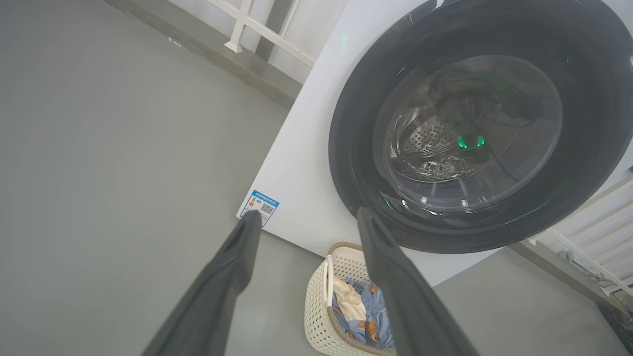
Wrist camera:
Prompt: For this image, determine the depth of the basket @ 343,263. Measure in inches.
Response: 24.4 in

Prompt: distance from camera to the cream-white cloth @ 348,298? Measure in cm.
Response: 52.8 cm

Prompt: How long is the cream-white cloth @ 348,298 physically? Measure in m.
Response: 0.096 m

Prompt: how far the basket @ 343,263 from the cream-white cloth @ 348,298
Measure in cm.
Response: 10.0 cm

